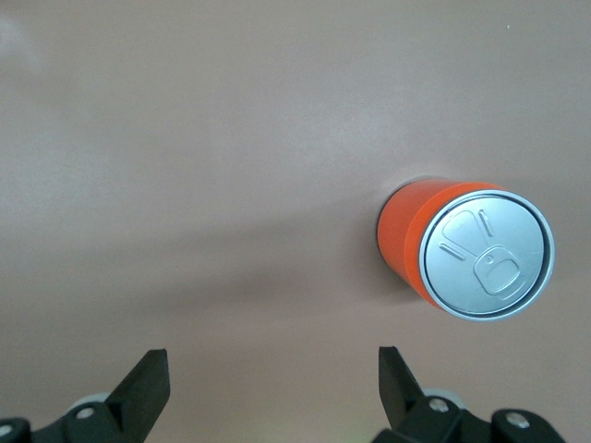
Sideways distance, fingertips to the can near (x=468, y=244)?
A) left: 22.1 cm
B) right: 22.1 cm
B
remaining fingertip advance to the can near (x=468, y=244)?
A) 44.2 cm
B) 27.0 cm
B
